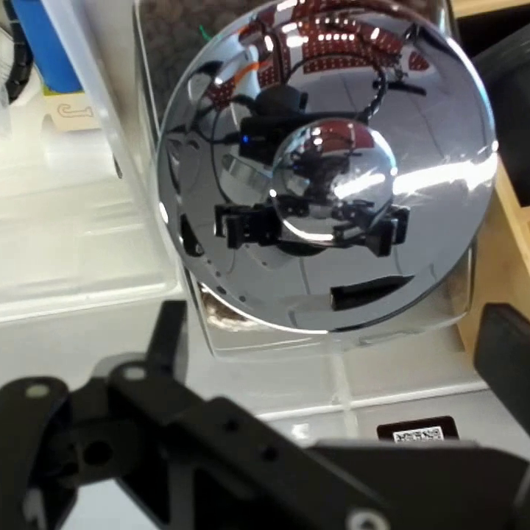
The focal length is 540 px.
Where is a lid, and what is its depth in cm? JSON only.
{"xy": [355, 181], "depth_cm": 19.3}
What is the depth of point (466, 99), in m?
0.190
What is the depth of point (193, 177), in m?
0.216
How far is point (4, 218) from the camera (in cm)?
44.3
